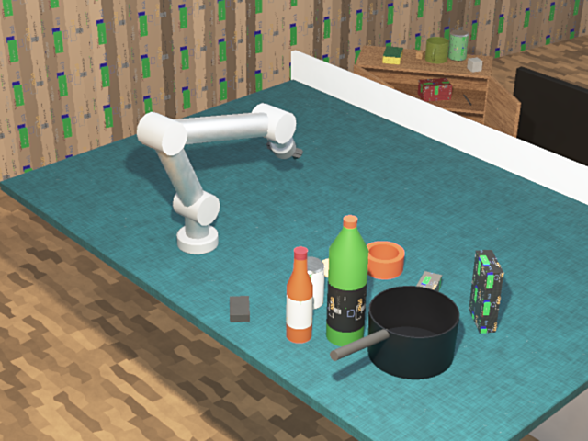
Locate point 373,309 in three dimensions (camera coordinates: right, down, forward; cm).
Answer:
(17.9, 20.0, 237.0)

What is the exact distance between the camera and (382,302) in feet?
7.863

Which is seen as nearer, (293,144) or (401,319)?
(401,319)

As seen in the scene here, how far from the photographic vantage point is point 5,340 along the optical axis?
12.728ft

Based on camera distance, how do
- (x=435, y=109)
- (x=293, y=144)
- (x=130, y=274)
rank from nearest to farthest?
(x=130, y=274), (x=293, y=144), (x=435, y=109)

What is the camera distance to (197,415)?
11.591 feet

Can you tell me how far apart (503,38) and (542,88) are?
134.0 centimetres

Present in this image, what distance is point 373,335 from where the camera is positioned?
2.225 metres

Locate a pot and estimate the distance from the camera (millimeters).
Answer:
(412, 321), 2447 millimeters

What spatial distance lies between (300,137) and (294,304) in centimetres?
108.6

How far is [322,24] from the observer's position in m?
5.559

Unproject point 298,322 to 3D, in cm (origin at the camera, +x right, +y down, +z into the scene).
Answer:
(0.9, 23.1, 237.3)

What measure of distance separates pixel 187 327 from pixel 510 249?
5.165 feet

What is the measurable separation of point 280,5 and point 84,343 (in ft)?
7.415

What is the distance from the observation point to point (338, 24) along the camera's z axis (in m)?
5.620

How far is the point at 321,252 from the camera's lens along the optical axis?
274.3 centimetres

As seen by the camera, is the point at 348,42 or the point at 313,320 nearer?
the point at 313,320

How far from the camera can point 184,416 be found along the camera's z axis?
3528mm
